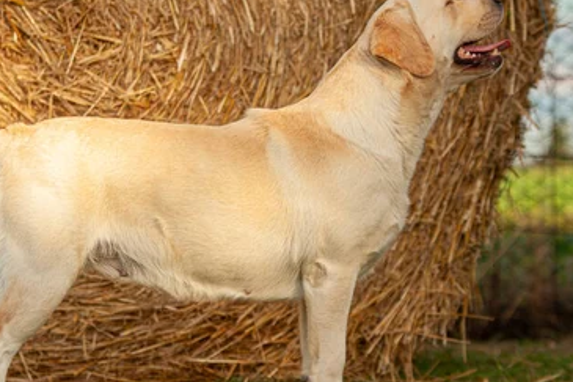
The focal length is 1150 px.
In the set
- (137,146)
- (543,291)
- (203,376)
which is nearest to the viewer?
(137,146)

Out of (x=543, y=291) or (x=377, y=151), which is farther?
(x=543, y=291)

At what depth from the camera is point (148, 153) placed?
11.2ft

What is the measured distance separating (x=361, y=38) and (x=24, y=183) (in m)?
1.19

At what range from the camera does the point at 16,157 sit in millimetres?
3298

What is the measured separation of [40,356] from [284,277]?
42.0 inches

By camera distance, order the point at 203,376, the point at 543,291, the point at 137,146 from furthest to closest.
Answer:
the point at 543,291 → the point at 203,376 → the point at 137,146

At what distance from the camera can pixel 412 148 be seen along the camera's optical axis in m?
3.74

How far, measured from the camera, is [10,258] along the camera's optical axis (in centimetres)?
328

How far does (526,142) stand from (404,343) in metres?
0.99

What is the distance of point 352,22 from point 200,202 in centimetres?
123

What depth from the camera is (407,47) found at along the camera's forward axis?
3636mm

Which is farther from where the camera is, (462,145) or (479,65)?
(462,145)

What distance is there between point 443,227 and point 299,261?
107 centimetres

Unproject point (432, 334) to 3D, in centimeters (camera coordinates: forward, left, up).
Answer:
(450, -56, -55)

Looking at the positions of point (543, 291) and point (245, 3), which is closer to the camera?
point (245, 3)

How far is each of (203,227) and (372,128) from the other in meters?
0.64

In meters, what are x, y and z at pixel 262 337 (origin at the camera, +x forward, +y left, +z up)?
(4.26, 0.09, -0.54)

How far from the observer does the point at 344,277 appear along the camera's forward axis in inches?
141

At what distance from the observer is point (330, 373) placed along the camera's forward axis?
3577 millimetres

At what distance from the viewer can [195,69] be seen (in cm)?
441

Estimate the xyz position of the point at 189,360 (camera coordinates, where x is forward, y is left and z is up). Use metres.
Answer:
(4.18, 0.35, -0.62)

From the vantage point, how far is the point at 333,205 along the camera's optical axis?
3.56 metres
